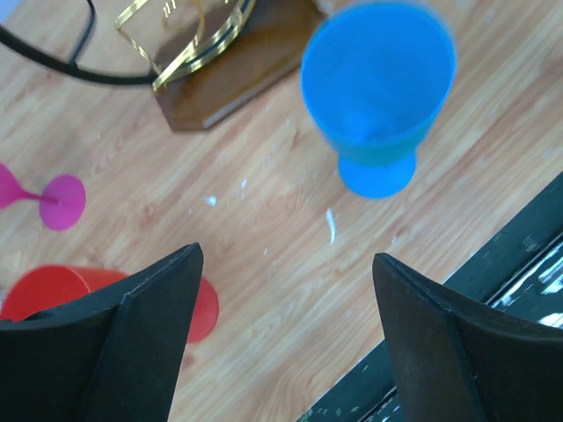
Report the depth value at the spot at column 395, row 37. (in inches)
Looks like 7.6 in.
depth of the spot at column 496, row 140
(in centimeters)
Roughly 31.5 cm.
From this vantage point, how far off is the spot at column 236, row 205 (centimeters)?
Roughly 37.6 cm.
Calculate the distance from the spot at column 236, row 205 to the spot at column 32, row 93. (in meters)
0.372 m
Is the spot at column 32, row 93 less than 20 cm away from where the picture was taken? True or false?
false
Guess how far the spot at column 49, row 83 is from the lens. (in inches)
Its depth is about 19.0 in.
